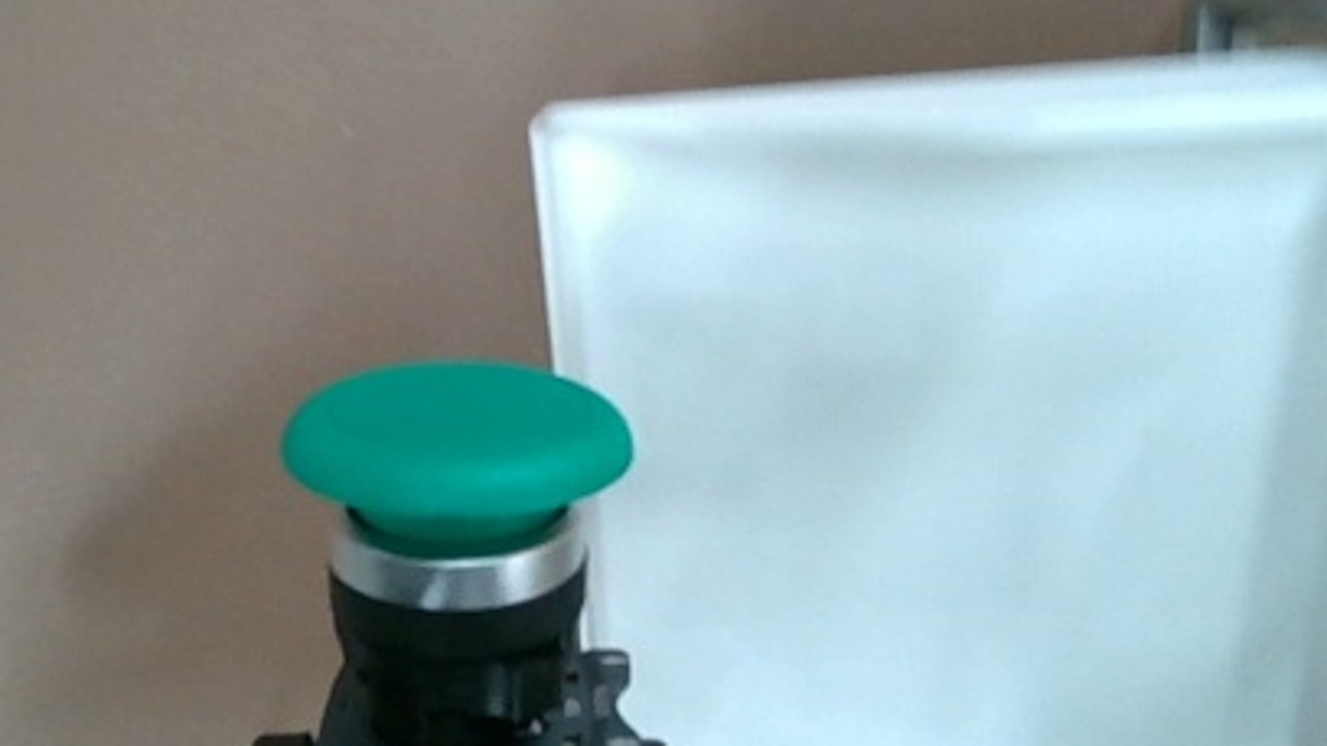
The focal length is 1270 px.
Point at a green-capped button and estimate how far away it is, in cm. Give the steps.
Location: (458, 457)
Edges: (285, 459), (630, 459)
Size in pixels = 630 − 285 = 345 px
Real size ≈ 3.8 cm
Distance from the camera = focal length × real size ÷ size in pixels = 1270 × 3.8 ÷ 345 = 14.0 cm
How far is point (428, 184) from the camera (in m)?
0.353
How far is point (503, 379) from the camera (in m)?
0.155
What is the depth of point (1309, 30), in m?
0.263
